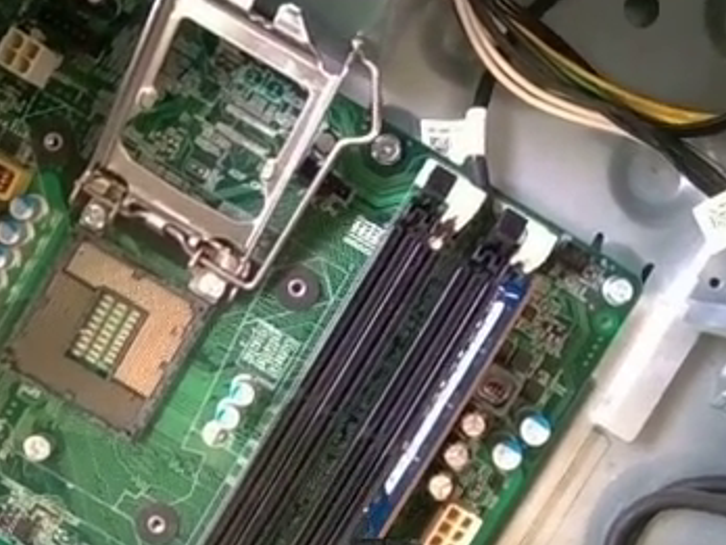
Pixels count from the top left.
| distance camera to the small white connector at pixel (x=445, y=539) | 21.3 cm |
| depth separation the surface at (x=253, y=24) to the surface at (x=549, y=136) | 3.9 cm |
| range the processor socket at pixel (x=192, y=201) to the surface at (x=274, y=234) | 2.3 cm |
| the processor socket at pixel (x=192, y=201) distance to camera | 20.9 cm |
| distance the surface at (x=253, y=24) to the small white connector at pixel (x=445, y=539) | 13.7 cm |
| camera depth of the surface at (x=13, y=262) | 21.6 cm |
